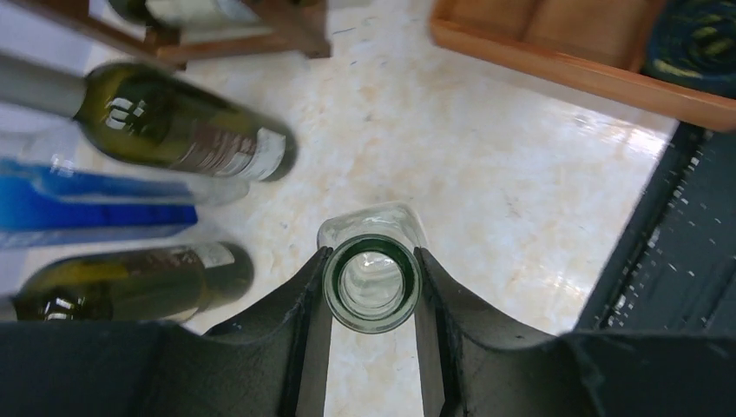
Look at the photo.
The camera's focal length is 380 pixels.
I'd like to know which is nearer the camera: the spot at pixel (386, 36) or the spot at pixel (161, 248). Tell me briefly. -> Should be the spot at pixel (161, 248).
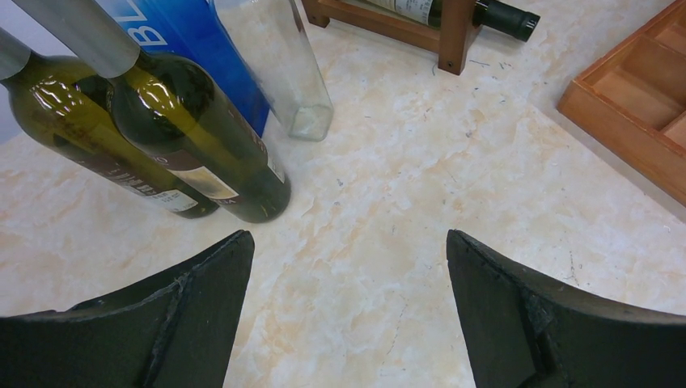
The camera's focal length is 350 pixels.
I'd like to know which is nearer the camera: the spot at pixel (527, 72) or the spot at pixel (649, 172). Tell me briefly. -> Should be the spot at pixel (649, 172).
